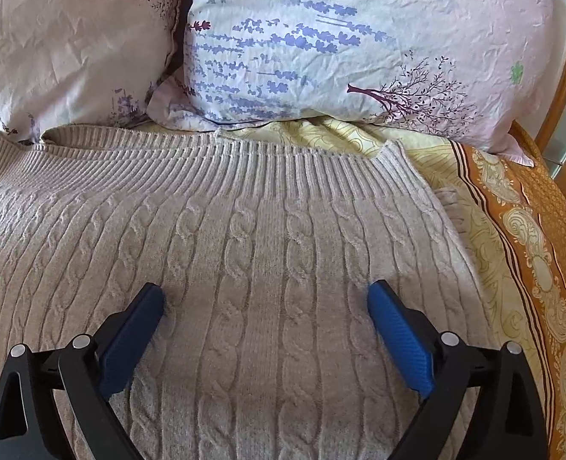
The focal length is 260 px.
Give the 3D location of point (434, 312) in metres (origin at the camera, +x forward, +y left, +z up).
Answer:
(0.100, -0.069, -0.038)

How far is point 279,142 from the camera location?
20.7 cm

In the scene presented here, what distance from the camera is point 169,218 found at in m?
0.13

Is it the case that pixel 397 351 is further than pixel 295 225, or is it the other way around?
pixel 295 225

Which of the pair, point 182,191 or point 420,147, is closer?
point 182,191

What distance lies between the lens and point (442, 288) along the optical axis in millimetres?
108

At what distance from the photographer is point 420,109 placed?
19.3 cm

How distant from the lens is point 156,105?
217 millimetres

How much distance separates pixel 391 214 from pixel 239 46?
0.17m

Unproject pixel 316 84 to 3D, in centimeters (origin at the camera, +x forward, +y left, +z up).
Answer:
(18.9, -2.9, 11.8)

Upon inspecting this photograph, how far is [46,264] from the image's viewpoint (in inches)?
3.79

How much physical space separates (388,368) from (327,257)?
57mm

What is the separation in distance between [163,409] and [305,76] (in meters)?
0.23

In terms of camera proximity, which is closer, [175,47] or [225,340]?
[225,340]

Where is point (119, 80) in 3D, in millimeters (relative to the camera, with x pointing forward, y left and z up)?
(169, 143, 130)

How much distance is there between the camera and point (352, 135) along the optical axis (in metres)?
0.23

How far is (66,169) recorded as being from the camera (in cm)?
16.2

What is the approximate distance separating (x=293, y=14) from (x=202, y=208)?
6.18 inches

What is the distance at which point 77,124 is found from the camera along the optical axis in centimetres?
17.6

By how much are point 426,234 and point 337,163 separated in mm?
79

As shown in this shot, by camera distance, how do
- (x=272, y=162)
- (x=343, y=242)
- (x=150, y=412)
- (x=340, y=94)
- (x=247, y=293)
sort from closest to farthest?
(x=150, y=412) → (x=247, y=293) → (x=343, y=242) → (x=272, y=162) → (x=340, y=94)

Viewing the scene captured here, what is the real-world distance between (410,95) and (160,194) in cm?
20.9

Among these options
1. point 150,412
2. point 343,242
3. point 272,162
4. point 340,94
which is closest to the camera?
point 150,412
